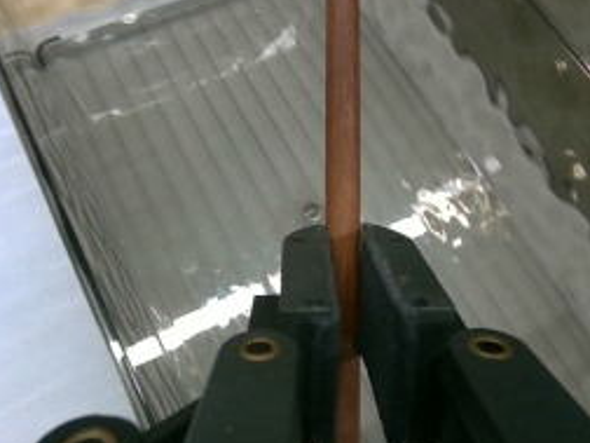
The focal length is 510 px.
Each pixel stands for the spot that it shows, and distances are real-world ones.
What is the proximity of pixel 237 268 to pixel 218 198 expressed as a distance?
0.031 m

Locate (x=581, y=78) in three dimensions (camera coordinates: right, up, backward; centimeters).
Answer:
(8.8, 4.4, -15.5)

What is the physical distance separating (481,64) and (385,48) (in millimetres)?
61

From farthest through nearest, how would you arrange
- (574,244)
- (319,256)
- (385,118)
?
1. (385,118)
2. (574,244)
3. (319,256)

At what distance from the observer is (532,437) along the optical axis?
0.052m

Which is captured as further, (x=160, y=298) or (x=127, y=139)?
(x=127, y=139)

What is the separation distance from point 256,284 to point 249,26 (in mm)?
126

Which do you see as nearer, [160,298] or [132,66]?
[160,298]

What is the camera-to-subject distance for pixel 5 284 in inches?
7.52

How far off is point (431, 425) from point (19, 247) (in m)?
0.178

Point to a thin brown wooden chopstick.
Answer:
(342,90)

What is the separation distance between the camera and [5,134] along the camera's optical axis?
0.706 ft

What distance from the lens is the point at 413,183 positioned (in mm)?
216

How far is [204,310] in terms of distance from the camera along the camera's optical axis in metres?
0.190

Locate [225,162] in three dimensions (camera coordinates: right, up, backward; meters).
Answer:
(-0.029, 0.024, -0.214)

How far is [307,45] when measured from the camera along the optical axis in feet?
0.788

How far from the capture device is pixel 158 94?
22.5 cm

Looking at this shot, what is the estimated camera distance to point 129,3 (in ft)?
0.774
